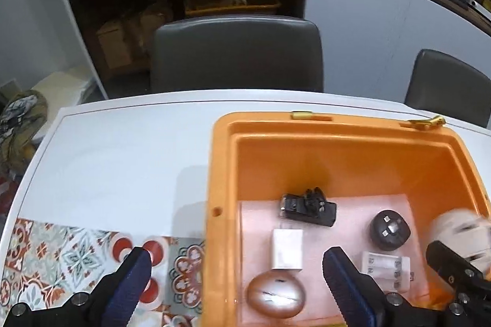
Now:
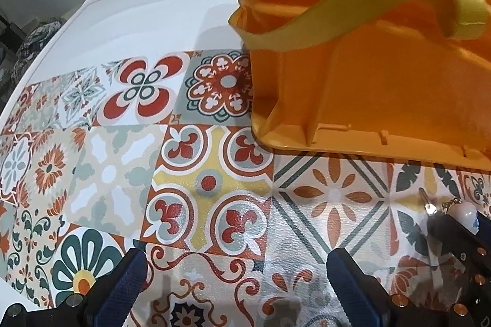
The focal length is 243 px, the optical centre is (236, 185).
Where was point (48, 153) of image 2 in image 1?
hidden
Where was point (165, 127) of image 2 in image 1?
[160, 314]
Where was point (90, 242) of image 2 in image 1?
out of view
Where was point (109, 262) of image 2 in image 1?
out of view
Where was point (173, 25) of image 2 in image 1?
[149, 194]
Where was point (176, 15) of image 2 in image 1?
[150, 177]
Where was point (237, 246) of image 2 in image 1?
out of view
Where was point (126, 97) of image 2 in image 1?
hidden
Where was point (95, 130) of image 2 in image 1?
hidden
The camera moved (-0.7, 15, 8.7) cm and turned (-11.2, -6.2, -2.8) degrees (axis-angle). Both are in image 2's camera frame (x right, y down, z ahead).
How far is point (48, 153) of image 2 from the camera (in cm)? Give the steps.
Same point in image 1: hidden, so can't triangulate
Estimated depth ~ 21.2 cm
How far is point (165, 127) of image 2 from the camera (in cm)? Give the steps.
Same point in image 1: (160, 314)
Lens distortion: too large to triangulate
Estimated depth ~ 20.0 cm
